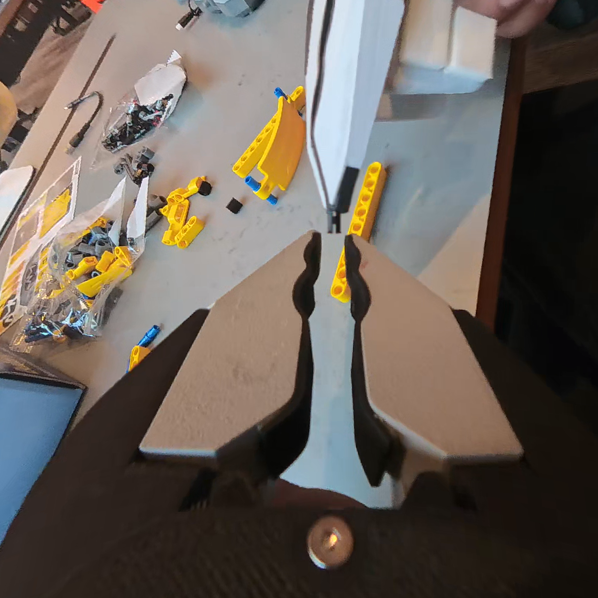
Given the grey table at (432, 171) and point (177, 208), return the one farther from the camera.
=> I think point (177, 208).
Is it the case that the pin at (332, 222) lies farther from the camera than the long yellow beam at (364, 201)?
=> no
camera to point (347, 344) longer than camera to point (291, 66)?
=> no
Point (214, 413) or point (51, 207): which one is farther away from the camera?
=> Probably point (51, 207).
